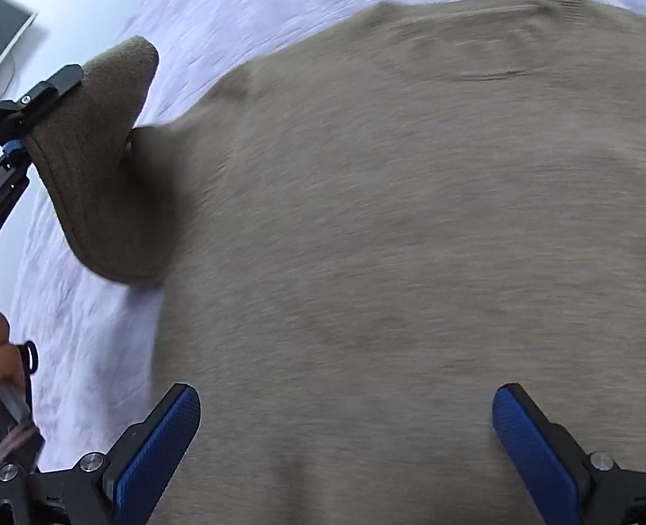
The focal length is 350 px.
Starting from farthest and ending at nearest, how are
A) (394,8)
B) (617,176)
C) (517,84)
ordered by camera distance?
(394,8)
(517,84)
(617,176)

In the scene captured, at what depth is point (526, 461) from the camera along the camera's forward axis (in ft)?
0.239

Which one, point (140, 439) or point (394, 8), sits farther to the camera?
point (394, 8)

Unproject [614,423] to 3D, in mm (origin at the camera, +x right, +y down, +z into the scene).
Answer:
(103, 55, 81)

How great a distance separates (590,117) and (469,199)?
0.249ft

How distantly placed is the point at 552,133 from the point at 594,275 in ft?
0.211

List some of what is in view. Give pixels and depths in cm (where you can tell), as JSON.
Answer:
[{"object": "brown knit garment", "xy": [467, 270], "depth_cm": 12.7}, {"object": "raised sleeve", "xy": [110, 168]}]

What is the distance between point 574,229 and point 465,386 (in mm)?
74

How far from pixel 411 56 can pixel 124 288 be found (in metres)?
0.238

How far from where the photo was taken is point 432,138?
15.0 cm

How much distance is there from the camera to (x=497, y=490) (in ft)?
0.311

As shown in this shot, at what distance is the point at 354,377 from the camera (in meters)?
0.134

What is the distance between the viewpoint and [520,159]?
0.416ft

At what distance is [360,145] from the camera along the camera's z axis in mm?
167

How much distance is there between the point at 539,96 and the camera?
0.129 metres

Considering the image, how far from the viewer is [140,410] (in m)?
0.180

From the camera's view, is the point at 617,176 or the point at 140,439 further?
the point at 617,176

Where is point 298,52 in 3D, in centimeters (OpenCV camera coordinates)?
(-1.9, -15.0, 21.6)
